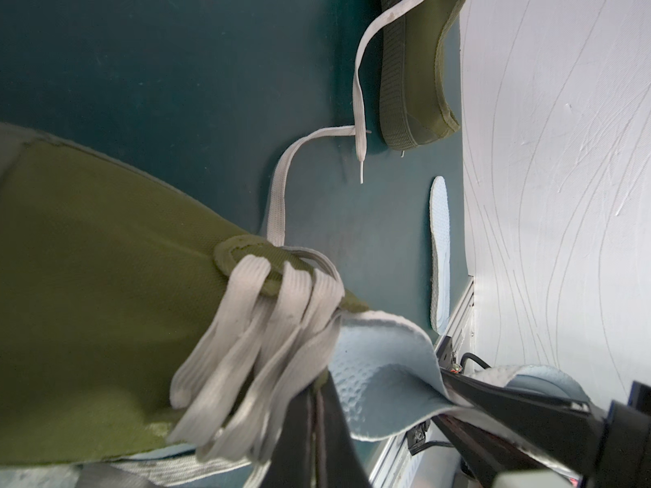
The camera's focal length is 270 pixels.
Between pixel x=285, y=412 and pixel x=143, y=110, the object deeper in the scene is pixel x=143, y=110.
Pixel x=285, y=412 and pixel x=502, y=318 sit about 745 millimeters from each other.
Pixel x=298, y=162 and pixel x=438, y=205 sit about 311 millimeters from each other.
